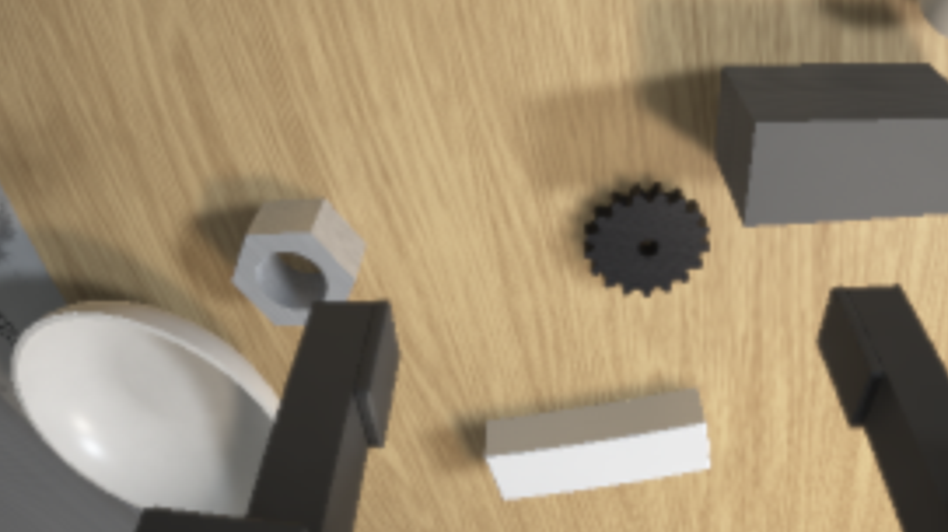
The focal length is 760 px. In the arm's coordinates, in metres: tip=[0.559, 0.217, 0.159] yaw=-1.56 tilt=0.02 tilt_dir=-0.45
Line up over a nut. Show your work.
Nut: pixel (306, 236)
Spot straight below the gripper: (570, 28)
Error right in the image ≈ -0.084 m
Error up in the image ≈ -0.058 m
Image right, in the arm's axes = (cos(yaw), sin(yaw)) = (cos(-1.56), sin(-1.56)) = (0.011, -1.000)
Image up, in the arm's axes = (-sin(yaw), cos(yaw)) = (1.000, 0.011)
Move = error right × image right + error up × image up = -0.084 × (0.011, -1.000) + (-0.058) × (1.000, 0.011) = (-0.059, 0.083) m
Target = tip + move = (0.559, 0.217) + (-0.059, 0.083) = (0.500, 0.300) m
Length of the move = √((-0.059)² + 0.083²) = 0.102 m
Lined up already (within 0.02 m)? 0.102 ≥ 0.02, so no
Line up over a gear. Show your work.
Gear: pixel (641, 222)
Spot straight below the gripper: (570, 28)
Error right in the image ≈ 0.023 m
Error up in the image ≈ -0.063 m
Image right, in the arm's axes = (cos(yaw), sin(yaw)) = (cos(-1.56), sin(-1.56)) = (0.011, -1.000)
Image up, in the arm's axes = (-sin(yaw), cos(yaw)) = (1.000, 0.011)
Move = error right × image right + error up × image up = 0.023 × (0.011, -1.000) + (-0.063) × (1.000, 0.011) = (-0.063, -0.024) m
Target = tip + move = (0.559, 0.217) + (-0.063, -0.024) = (0.496, 0.193) m
Length of the move = √((-0.063)² + (-0.024)²) = 0.067 m
Lined up already (within 0.02 m)? 0.067 ≥ 0.02, so no
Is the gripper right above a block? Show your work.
Block: pixel (844, 141)
Spot straight below the gripper: (570, 28)
Error right in the image ≈ 0.073 m
Error up in the image ≈ -0.018 m
Image right, in the arm's axes = (cos(yaw), sin(yaw)) = (cos(-1.56), sin(-1.56)) = (0.011, -1.000)
Image up, in the arm's axes = (-sin(yaw), cos(yaw)) = (1.000, 0.011)
Move = error right × image right + error up × image up = 0.073 × (0.011, -1.000) + (-0.018) × (1.000, 0.011) = (-0.017, -0.073) m
Target = tip + move = (0.559, 0.217) + (-0.017, -0.073) = (0.542, 0.144) m
Length of the move = √((-0.017)² + (-0.073)²) = 0.075 m
Lined up (within 0.02 m)? 0.075 ≥ 0.02, so no
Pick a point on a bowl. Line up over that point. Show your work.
Bowl: pixel (145, 404)
Spot straight below the gripper: (570, 28)
Error right in the image ≈ -0.188 m
Error up in the image ≈ -0.162 m
Image right, in the arm's axes = (cos(yaw), sin(yaw)) = (cos(-1.56), sin(-1.56)) = (0.011, -1.000)
Image up, in the arm's axes = (-sin(yaw), cos(yaw)) = (1.000, 0.011)
Move = error right × image right + error up × image up = -0.188 × (0.011, -1.000) + (-0.162) × (1.000, 0.011) = (-0.164, 0.186) m
Target = tip + move = (0.559, 0.217) + (-0.164, 0.186) = (0.395, 0.403) m
Length of the move = √((-0.164)² + 0.186²) = 0.248 m
Lined up already (within 0.02 m)? 0.248 ≥ 0.02, so no
